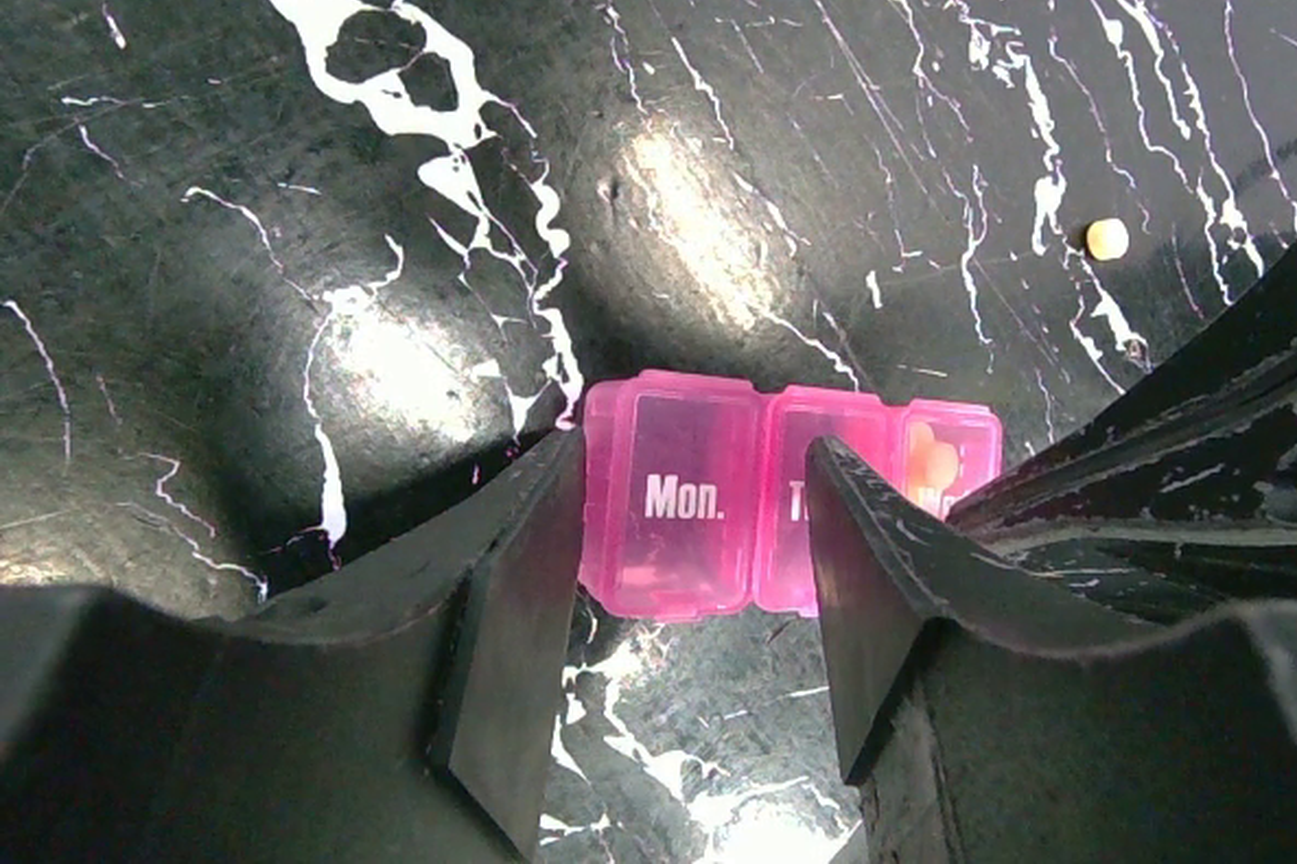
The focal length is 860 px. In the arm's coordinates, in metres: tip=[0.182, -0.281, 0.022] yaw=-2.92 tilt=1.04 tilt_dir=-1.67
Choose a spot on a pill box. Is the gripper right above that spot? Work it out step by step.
Pill box: at (696, 458)
Going straight down, the gripper lands at: (692, 457)
Offset right in the image ≈ -0.003 m
Offset up in the image ≈ 0.001 m
Image right, in the arm's axes = (cos(yaw), sin(yaw)) = (cos(-2.92), sin(-2.92)) = (-0.976, -0.220)
Image up, in the arm's axes = (-sin(yaw), cos(yaw)) = (0.220, -0.976)
Move = offset right × image right + offset up × image up = -0.003 × (-0.976, -0.220) + 0.001 × (0.220, -0.976) = (0.003, 0.000) m
New position = tip + move = (0.182, -0.281) + (0.003, 0.000) = (0.185, -0.281) m
Length of the move = √(0.003² + 0.000²) = 0.003 m
Lined up (within 0.02 m)? 0.003 < 0.02, so yes
